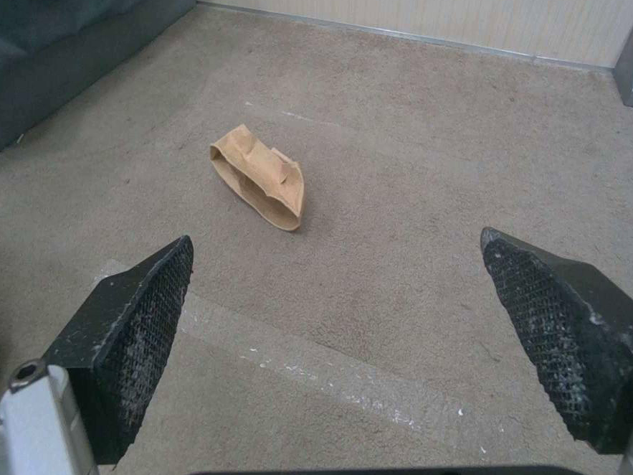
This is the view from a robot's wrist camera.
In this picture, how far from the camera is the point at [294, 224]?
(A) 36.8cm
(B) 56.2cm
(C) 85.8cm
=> B
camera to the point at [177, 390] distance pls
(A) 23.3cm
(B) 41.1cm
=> B
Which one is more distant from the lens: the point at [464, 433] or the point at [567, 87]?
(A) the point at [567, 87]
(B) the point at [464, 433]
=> A
